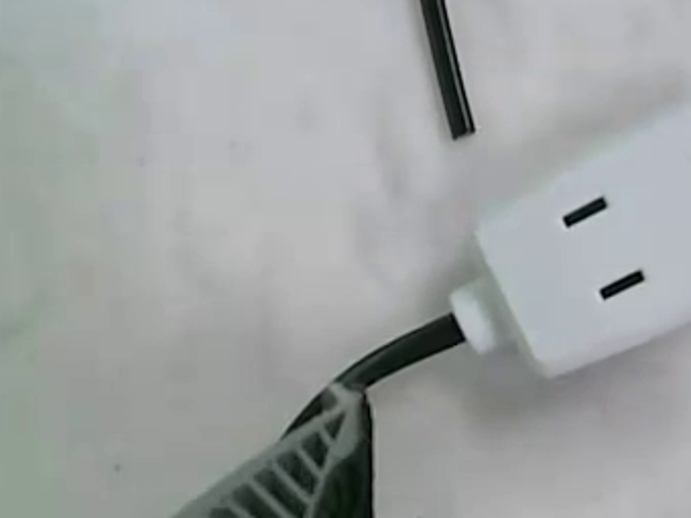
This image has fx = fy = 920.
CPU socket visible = NO.
